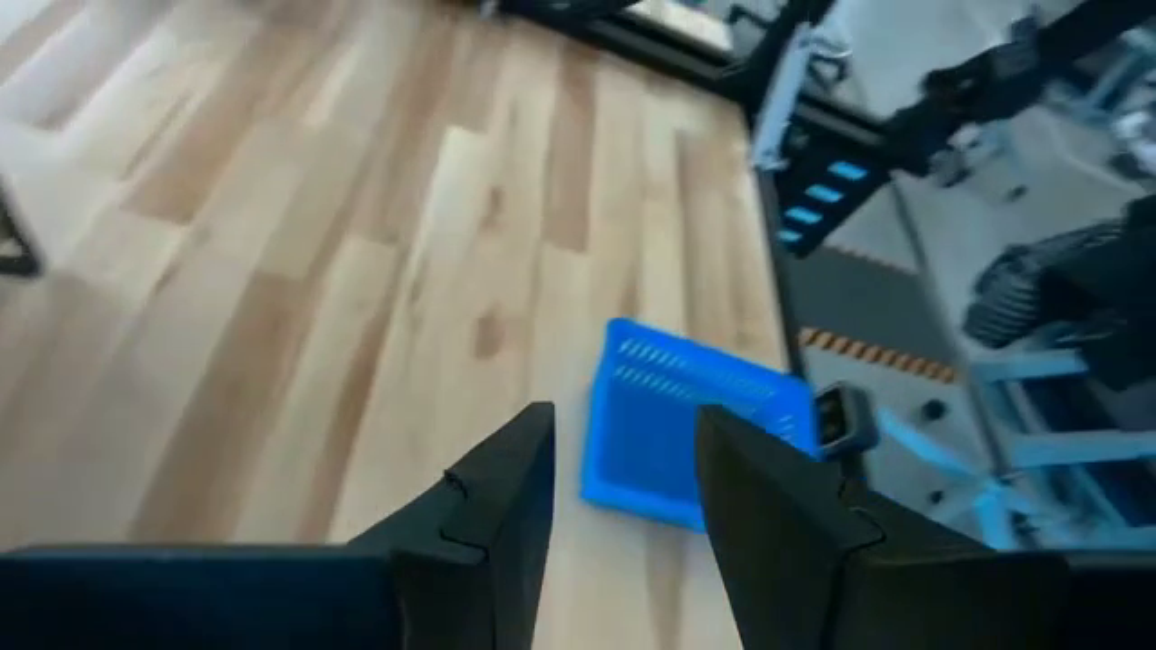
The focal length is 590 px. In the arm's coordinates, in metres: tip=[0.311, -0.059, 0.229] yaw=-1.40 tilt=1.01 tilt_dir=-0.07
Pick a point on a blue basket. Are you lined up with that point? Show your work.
Blue basket: at (663, 376)
Going straight down, the gripper lands at: (430, 630)
Offset right in the image ≈ 0.133 m
Offset up in the image ≈ 0.164 m
Image right, in the arm's axes = (cos(yaw), sin(yaw)) = (cos(-1.40), sin(-1.40)) = (0.170, -0.985)
Image up, in the arm's axes = (-sin(yaw), cos(yaw)) = (0.985, 0.170)
Move = offset right × image right + offset up × image up = 0.133 × (0.170, -0.985) + 0.164 × (0.985, 0.170) = (0.184, -0.103) m
New position = tip + move = (0.311, -0.059) + (0.184, -0.103) = (0.495, -0.162) m
Length of the move = √(0.184² + (-0.103)²) = 0.211 m
Lined up (within 0.02 m)? 0.211 ≥ 0.02, so no
